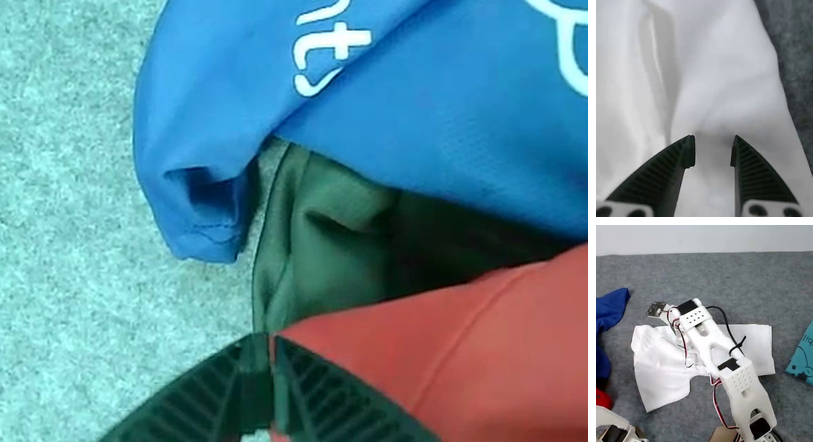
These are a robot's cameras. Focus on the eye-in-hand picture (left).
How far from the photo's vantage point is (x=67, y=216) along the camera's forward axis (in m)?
0.22

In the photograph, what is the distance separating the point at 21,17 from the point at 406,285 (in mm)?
153

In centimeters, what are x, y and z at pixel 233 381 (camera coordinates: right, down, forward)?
(-1.1, 2.9, 11.1)

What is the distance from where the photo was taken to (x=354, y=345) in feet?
0.41

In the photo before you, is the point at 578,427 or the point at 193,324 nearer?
the point at 578,427

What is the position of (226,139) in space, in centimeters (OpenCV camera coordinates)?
(-1.7, -2.1, 16.3)

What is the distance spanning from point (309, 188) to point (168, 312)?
0.09 metres

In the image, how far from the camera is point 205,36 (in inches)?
6.94

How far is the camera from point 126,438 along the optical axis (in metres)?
0.09

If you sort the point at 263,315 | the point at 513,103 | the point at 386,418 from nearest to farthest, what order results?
the point at 386,418, the point at 513,103, the point at 263,315

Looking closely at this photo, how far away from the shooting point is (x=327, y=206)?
157mm

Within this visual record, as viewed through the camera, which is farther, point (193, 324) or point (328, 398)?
point (193, 324)

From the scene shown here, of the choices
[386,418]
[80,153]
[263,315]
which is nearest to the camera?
[386,418]

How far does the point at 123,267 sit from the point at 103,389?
0.05m

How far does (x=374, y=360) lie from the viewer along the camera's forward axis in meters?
0.12

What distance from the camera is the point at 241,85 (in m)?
0.16

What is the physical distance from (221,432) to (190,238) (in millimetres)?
103

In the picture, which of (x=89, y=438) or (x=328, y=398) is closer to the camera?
(x=328, y=398)

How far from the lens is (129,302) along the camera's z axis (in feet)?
0.73

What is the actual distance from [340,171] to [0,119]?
13.0 centimetres

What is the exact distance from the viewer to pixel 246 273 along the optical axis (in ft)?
0.70

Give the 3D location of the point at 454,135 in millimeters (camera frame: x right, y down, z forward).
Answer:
(35, -19, 137)

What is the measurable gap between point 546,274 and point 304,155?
0.08m
